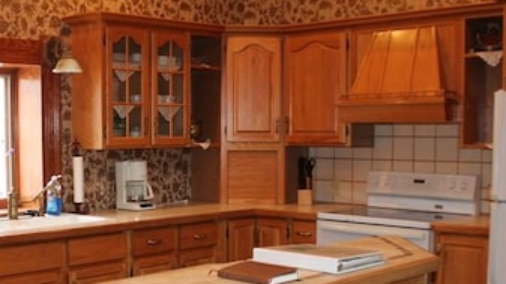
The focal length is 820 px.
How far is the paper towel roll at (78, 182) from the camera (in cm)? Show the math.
Edges: (77, 155), (78, 204)
Actual size ≈ 31.7 cm
Size in pixels = √((78 - 77)² + (204 - 155)²) = 49 px
Distance from the camera = focal length × actual size / size in pixels = 820 × 31.7 / 49 = 530.5 cm
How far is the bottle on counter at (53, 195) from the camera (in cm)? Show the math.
Edges: (54, 175), (53, 215)
Actual size ≈ 25.8 cm
Size in pixels = √((54 - 53)² + (215 - 175)²) = 40 px
Distance from the camera = focal length × actual size / size in pixels = 820 × 25.8 / 40 = 528.9 cm
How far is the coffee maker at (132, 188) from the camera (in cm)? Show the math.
Edges: (134, 159), (134, 210)
Actual size ≈ 34.9 cm
Size in pixels = 210 - 159 = 51 px
Distance from the camera = focal length × actual size / size in pixels = 820 × 34.9 / 51 = 561.1 cm
